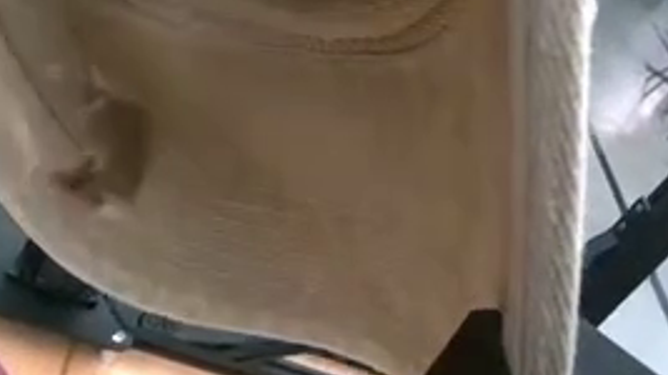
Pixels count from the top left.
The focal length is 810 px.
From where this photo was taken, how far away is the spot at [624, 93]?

478.2cm.

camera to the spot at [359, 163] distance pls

14.8cm.

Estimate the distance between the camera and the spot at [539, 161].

7.5cm.

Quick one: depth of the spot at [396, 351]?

15.2cm.

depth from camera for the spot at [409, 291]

14.7cm.

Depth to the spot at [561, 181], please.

7.5cm.

